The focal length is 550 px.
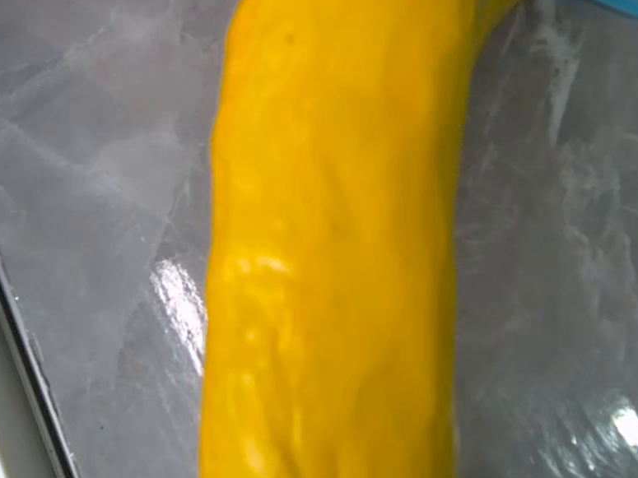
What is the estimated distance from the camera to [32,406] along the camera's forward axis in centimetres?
15.7

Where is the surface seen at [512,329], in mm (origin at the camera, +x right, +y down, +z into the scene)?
(47, 20, 132)

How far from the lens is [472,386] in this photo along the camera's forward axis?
13.2 cm

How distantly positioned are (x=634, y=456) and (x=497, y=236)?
2.13 inches

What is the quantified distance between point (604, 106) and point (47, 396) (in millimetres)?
164

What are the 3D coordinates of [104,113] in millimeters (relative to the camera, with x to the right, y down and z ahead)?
(-64, -35, 167)

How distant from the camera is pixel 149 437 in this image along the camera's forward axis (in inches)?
5.80

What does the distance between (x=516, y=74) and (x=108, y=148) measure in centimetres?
11.7

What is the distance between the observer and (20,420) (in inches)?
6.17

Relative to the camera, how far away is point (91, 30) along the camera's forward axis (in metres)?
0.17

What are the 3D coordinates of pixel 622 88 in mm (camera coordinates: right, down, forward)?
(78, -36, 136)

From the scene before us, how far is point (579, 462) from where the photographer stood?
0.407ft

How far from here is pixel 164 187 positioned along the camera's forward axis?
0.521 ft

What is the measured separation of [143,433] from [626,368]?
0.392 ft

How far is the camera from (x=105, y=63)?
0.17m

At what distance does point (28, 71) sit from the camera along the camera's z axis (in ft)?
0.58

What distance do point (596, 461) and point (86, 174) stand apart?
0.15 metres
